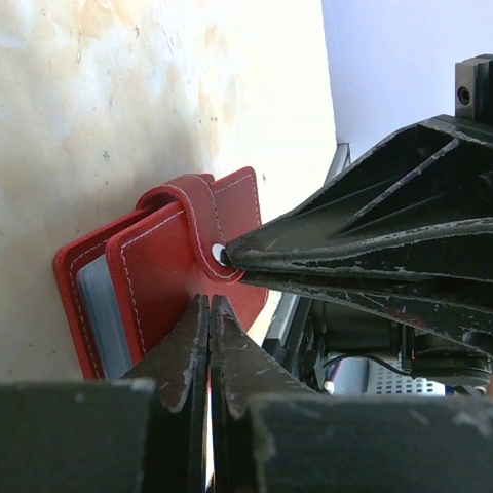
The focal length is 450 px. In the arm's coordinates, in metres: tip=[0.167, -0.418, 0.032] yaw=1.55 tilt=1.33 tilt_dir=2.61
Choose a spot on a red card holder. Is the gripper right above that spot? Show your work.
Red card holder: at (196, 211)
Going straight down, the gripper lands at: (208, 304)
Error right in the image ~ -0.009 m
Error up in the image ~ 0.030 m
Image right, in the arm's axes = (cos(yaw), sin(yaw)) = (cos(1.55), sin(1.55)) = (0.021, 1.000)
Image up, in the arm's axes = (-sin(yaw), cos(yaw)) = (-1.000, 0.021)
Move = error right * image right + error up * image up = -0.009 * (0.021, 1.000) + 0.030 * (-1.000, 0.021) = (-0.030, -0.008) m
Target = tip + move = (0.167, -0.418) + (-0.030, -0.008) = (0.137, -0.426) m
Length of the move = sqrt((-0.030)**2 + (-0.008)**2) = 0.031 m
Lined up (within 0.02 m)? 0.031 >= 0.02, so no
